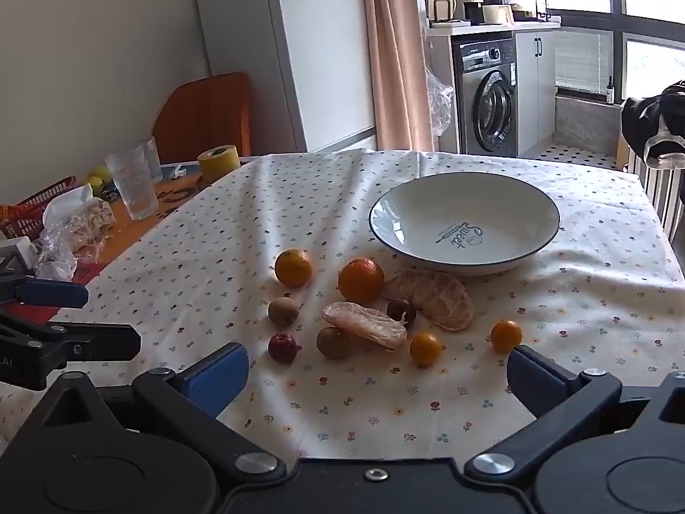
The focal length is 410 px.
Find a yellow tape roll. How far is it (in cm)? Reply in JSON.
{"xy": [217, 162], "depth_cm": 73.4}
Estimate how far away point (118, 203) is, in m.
0.75
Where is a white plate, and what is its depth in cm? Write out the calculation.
Pixel: (470, 223)
Endpoints: (370, 223), (559, 223)
Apparent span = 559 − 370 = 189 px
Real span ≈ 20.5 cm
Depth = focal length × real span ÷ apparent span = 410 × 20.5 ÷ 189 = 44.5 cm
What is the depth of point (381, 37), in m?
1.32
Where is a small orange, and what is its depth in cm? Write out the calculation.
Pixel: (362, 277)
Endpoints: (345, 265), (377, 297)
Apparent span = √((377 − 345)² + (297 − 265)²) = 45 px
Real span ≈ 4.2 cm
Depth = focal length × real span ÷ apparent span = 410 × 4.2 ÷ 45 = 38.3 cm
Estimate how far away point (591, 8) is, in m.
2.20
